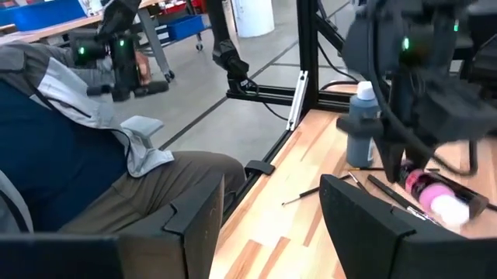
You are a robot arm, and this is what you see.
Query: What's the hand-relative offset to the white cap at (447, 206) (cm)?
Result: Right: 20.7 centimetres / down: 10.8 centimetres / forward: 13.5 centimetres
